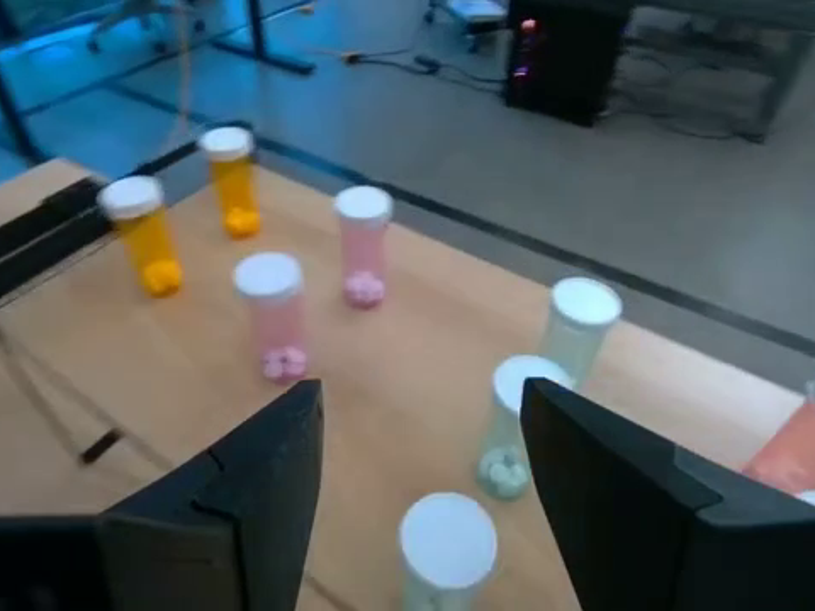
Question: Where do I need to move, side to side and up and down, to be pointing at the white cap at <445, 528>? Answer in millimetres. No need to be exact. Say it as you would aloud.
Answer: right by seven millimetres / down by fifty-two millimetres

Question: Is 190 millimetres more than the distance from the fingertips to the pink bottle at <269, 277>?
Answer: yes

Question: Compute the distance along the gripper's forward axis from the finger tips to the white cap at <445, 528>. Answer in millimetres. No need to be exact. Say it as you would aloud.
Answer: twenty-two millimetres

